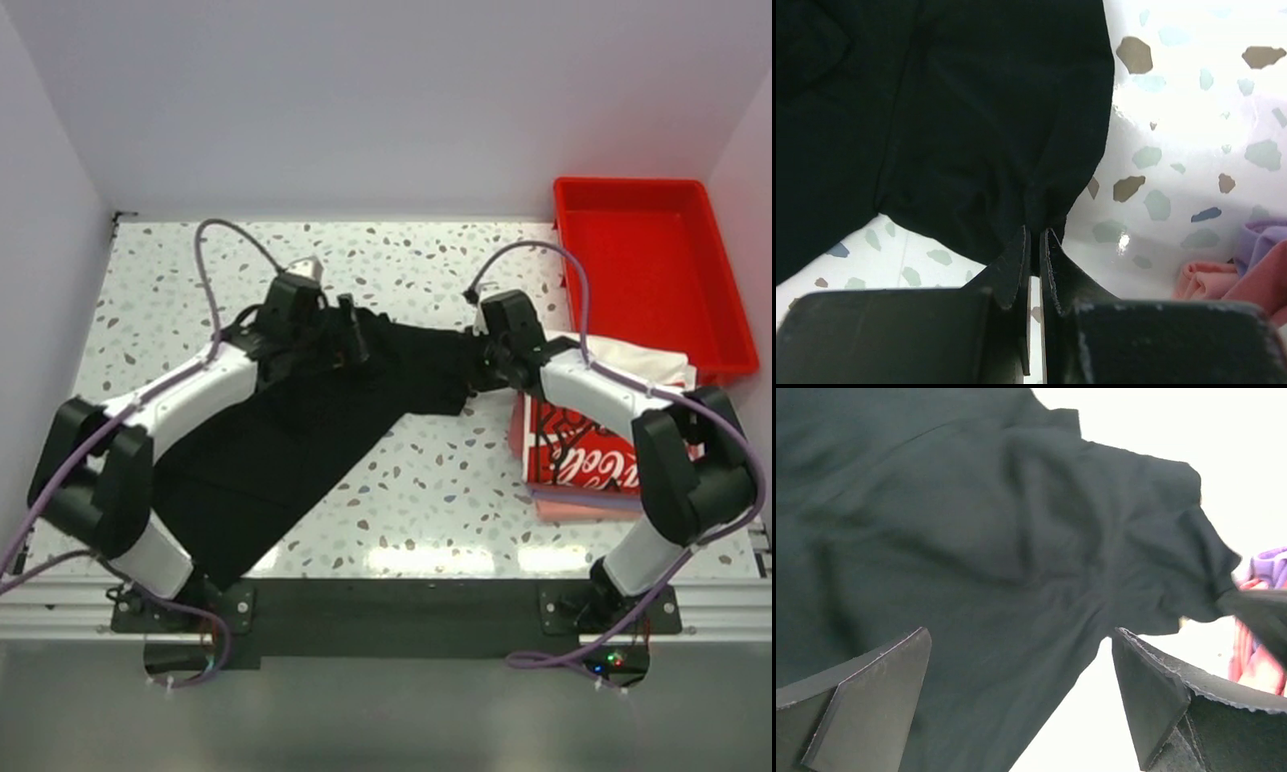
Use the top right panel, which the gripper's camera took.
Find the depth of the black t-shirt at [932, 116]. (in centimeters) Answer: Approximately 19.2 cm.
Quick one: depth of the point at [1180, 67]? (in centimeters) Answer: Around 16.6 cm.
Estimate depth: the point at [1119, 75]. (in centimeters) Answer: Maybe 17.3 cm.
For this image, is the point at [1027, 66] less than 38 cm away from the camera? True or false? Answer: true
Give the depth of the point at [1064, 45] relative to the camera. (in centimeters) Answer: Looks like 17.0 cm.
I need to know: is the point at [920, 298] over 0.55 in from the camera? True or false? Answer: true
